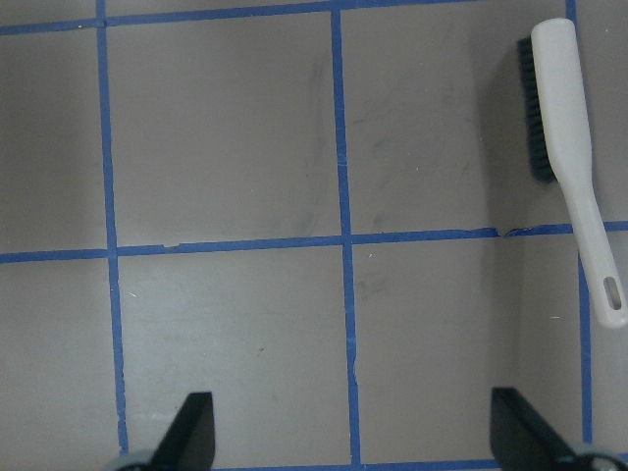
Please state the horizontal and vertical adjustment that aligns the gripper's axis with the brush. Right 205 millimeters, up 123 millimeters
